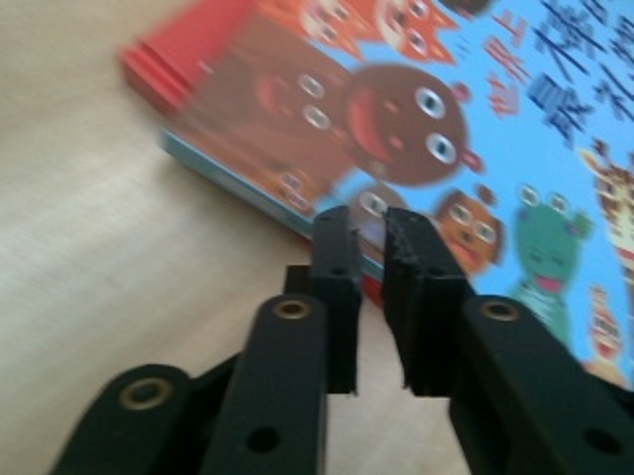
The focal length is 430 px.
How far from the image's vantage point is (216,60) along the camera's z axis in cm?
10.4

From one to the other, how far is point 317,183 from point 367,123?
31 mm

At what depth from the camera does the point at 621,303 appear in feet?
0.52

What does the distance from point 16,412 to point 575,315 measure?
164mm

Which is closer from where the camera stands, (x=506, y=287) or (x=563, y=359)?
(x=563, y=359)

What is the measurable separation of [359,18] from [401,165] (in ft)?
0.18

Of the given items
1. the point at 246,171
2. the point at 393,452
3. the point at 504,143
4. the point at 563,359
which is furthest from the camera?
the point at 504,143

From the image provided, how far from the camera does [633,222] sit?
17.1 cm

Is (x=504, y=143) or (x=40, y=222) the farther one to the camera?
(x=504, y=143)

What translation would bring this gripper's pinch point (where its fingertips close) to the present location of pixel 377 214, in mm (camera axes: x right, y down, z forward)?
(4, -12, 1)

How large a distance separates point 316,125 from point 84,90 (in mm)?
67

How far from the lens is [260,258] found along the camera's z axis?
0.13m

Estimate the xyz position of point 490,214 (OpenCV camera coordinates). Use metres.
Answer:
(0.055, -0.007, 0.136)

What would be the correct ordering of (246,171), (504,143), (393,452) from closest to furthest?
(246,171)
(393,452)
(504,143)

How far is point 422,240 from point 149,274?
2.86 inches

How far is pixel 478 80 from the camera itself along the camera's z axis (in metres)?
0.15

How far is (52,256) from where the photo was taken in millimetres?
108

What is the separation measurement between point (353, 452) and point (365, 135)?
91 millimetres

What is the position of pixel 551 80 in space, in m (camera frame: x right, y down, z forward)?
(0.095, -0.064, 0.170)

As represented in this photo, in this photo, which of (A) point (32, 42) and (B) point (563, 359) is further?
(A) point (32, 42)

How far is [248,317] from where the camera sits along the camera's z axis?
0.401 ft

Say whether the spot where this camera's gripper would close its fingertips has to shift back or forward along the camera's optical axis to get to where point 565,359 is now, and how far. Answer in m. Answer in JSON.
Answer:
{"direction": "back", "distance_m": 0.052}

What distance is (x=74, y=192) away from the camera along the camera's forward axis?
113 millimetres

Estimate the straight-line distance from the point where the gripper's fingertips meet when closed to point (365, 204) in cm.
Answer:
1.5

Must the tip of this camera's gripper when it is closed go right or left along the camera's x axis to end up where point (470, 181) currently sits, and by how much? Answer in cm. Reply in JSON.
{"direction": "right", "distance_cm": 3.6}

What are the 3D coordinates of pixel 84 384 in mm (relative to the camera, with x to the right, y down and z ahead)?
(-56, 36, 104)

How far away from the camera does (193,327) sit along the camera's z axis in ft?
0.38
